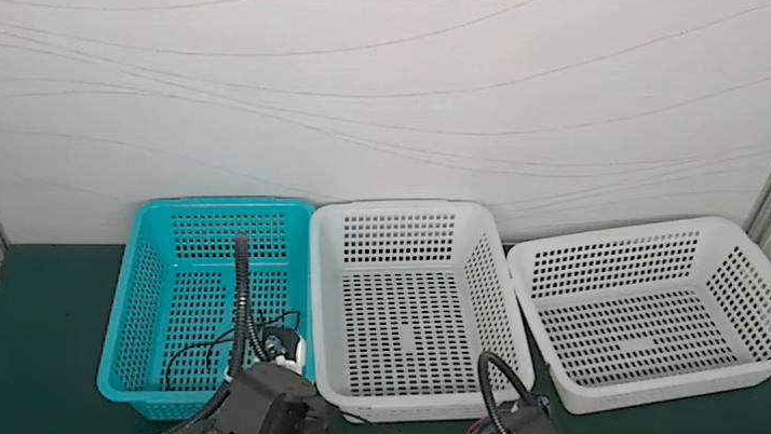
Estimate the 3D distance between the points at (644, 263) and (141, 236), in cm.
69.8
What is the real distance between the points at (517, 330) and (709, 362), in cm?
25.1
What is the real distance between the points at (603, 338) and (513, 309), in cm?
12.6
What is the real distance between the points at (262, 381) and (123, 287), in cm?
49.3
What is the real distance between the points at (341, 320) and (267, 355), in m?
0.436
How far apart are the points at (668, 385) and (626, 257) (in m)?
0.210
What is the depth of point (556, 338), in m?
1.045
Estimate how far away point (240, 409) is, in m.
0.614
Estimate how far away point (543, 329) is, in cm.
103.8
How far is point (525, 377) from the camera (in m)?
0.956
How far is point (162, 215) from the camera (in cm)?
115.6
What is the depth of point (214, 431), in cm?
62.4
